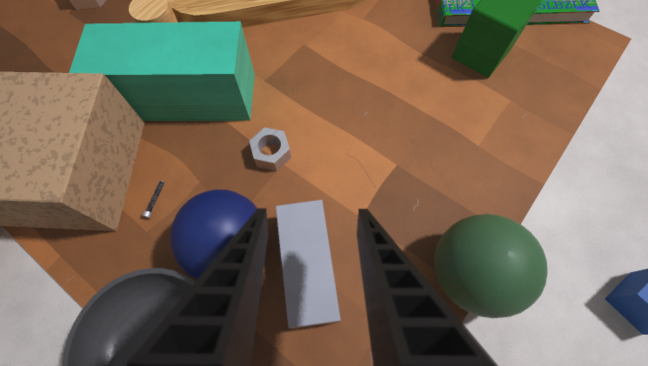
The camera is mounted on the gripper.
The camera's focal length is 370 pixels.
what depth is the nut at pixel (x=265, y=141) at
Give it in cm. About 26.8 centimeters.
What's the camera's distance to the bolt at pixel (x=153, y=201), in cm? About 25.3 centimeters.
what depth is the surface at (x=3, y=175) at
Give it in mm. About 201 millimeters.
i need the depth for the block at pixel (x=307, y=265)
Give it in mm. About 218 millimeters.
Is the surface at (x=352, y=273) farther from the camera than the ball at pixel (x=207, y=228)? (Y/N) Y.
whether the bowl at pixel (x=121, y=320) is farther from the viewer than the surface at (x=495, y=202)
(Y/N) N.
